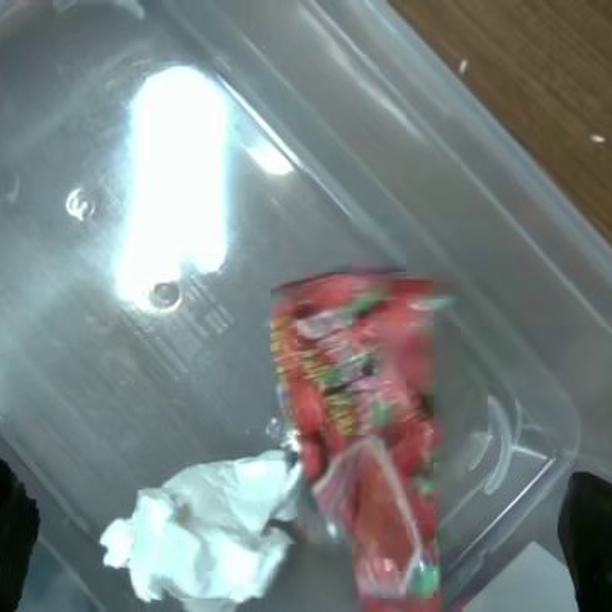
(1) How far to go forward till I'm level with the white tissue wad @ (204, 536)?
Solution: About 2.2 in.
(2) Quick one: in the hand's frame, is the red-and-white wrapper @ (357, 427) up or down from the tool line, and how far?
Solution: You'd move 1.7 in down.
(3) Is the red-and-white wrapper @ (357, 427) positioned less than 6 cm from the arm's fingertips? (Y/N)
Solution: N.
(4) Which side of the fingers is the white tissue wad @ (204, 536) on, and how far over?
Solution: That's 1.2 in to the left.
